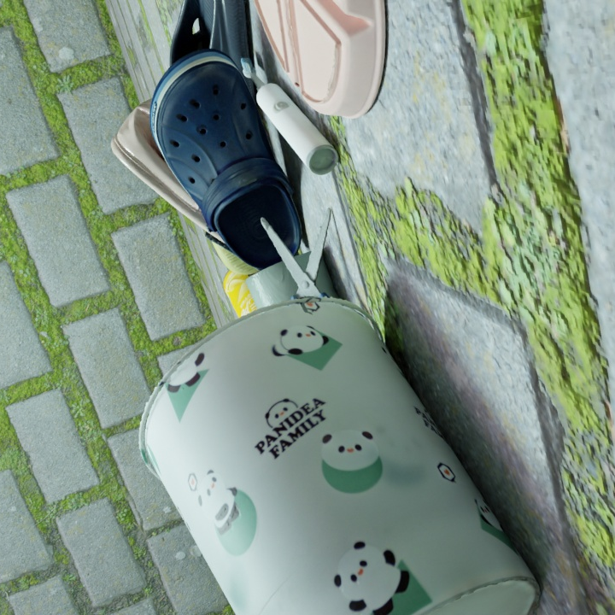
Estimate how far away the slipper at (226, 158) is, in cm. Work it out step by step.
Opposite edges: (177, 61), (271, 265)
Physical size across the view ≈ 22.4 cm
Apparent size = √((271 - 177)² + (265 - 61)²) = 225 px
Focal length ≈ 780 px
Depth = focal length × physical size / apparent size = 780 × 22.4 / 225 = 77.7 cm
